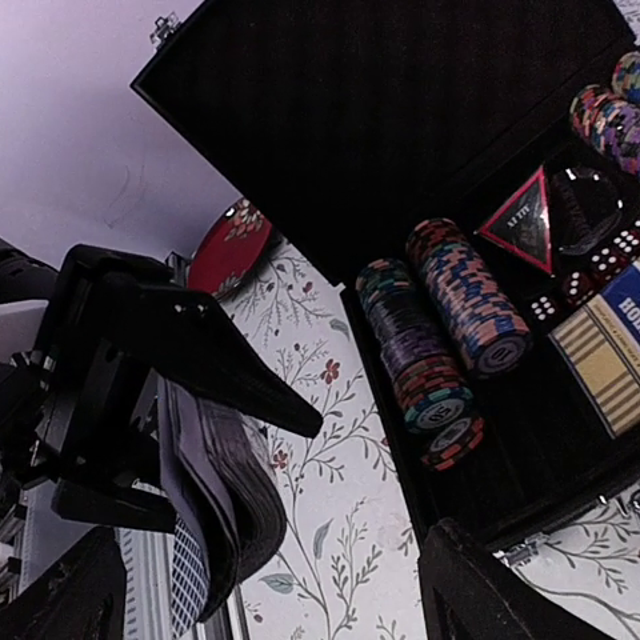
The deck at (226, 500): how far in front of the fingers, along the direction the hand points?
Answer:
0.016m.
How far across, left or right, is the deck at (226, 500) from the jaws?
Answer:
Left: 0.011m.
